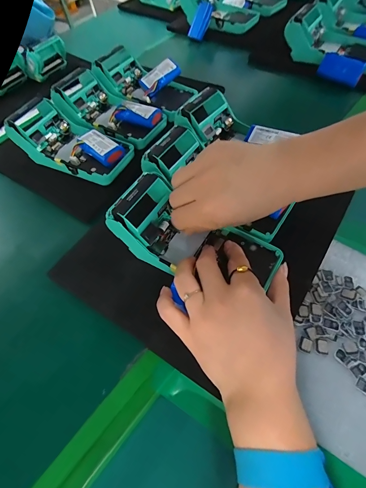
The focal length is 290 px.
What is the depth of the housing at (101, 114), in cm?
43.6
